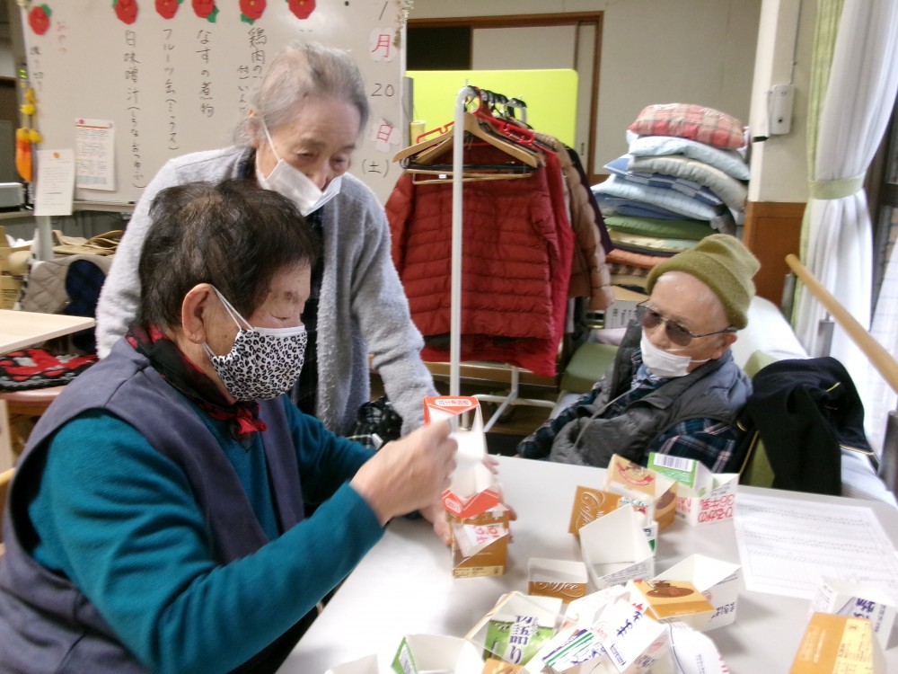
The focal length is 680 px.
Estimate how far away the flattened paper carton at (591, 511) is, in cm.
112.3
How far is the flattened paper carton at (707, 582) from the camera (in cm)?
93.9
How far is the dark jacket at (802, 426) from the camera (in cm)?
149.1
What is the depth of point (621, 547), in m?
1.04
